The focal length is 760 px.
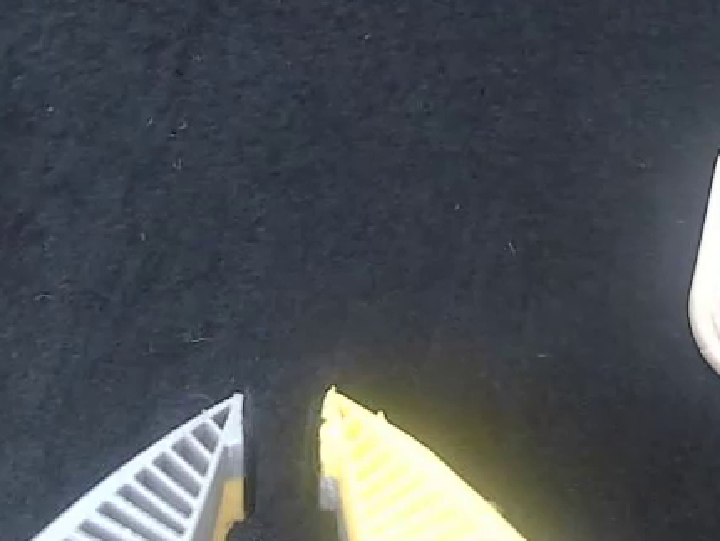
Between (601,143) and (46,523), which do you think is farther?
(601,143)

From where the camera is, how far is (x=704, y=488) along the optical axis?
0.181 meters

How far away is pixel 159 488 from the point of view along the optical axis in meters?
0.104

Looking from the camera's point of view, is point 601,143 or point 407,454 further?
point 601,143

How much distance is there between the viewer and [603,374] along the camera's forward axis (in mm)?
184

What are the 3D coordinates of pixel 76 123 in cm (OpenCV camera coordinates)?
(-6.6, -3.4, 17.6)

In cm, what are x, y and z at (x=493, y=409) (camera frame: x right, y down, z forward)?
(3.1, 3.2, 17.7)

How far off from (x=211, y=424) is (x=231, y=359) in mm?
49

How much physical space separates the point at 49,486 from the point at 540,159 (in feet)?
0.454

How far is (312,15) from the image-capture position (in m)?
0.195

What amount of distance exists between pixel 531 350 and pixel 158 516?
10.9 cm

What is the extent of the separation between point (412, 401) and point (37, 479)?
3.24 inches

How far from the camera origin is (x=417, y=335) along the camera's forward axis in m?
0.178

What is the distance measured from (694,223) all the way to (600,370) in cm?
4.8

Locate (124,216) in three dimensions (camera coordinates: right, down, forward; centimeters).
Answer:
(-5.3, -1.2, 17.2)

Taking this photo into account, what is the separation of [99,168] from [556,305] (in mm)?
113

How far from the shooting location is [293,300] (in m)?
0.175

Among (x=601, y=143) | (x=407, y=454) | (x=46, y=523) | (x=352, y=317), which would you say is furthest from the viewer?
(x=601, y=143)

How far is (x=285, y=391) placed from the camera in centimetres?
16.9

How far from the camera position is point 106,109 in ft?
0.585

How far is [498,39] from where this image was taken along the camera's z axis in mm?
204

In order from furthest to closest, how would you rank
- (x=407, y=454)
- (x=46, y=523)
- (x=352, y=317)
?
(x=352, y=317)
(x=46, y=523)
(x=407, y=454)
